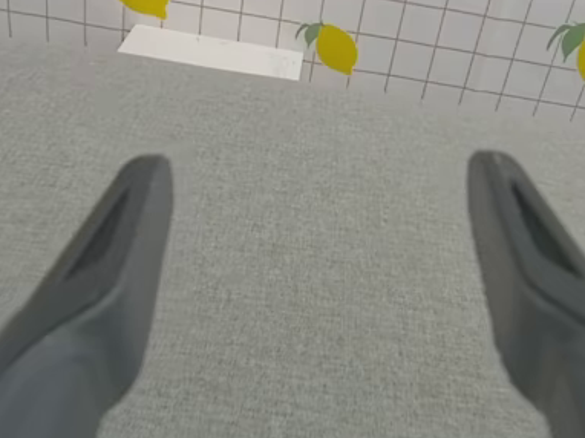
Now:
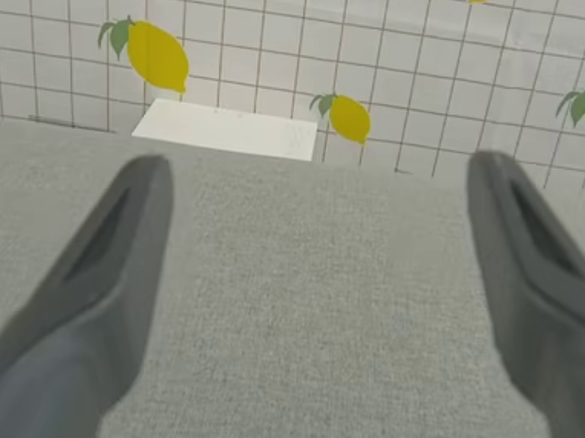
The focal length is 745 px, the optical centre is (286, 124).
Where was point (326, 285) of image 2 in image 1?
[332, 203]
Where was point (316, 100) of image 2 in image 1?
[302, 29]
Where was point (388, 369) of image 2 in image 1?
[401, 289]
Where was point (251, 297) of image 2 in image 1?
[253, 214]
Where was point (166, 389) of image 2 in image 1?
[165, 308]
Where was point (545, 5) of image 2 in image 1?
out of view
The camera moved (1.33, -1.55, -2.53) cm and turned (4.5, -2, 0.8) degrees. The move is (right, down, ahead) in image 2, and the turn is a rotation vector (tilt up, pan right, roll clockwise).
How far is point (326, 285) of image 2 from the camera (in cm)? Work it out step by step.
Match in image 1: (332, 203)
Lens distortion: small
With the camera's turn undone = (332, 203) rotated by (-4.5, 2, -0.8) degrees = (360, 262)
Disparity in x = 360 - 326 = 34 px
Pixels from centre = 360 - 286 = 74 px
Depth = (focal length · move right - pixels from centre · move ahead) / disparity = (745 · 1.33 - 74 · (-2.53)) / 34 = (990.85 - (-187.22)) / 34 = 1178.07 / 34 = 34.6 cm
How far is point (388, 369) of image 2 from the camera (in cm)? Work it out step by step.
Match in image 1: (401, 289)
Lens distortion: small
With the camera's turn undone = (401, 289) rotated by (-4.5, 2, -0.8) degrees = (433, 351)
Disparity in x = 433 - 388 = 45 px
Pixels from centre = 433 - 286 = 147 px
Depth = (focal length · move right - pixels from centre · move ahead) / disparity = (745 · 1.33 - 147 · (-2.53)) / 45 = (990.85 - (-371.91)) / 45 = 1362.76 / 45 = 30.3 cm
